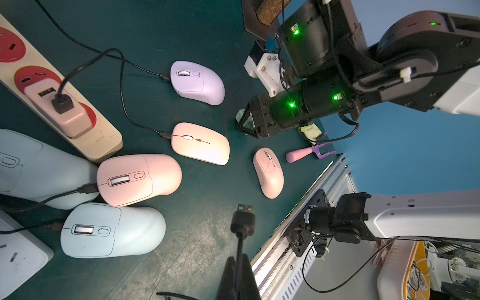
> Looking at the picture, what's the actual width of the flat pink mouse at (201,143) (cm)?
approximately 6 cm
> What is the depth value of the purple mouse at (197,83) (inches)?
approximately 12 in
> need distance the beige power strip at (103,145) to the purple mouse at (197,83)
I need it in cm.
approximately 17 cm
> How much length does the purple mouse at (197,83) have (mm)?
approximately 99 mm
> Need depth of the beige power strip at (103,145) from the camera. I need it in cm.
approximately 21 cm
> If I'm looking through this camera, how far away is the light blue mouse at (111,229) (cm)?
approximately 20 cm
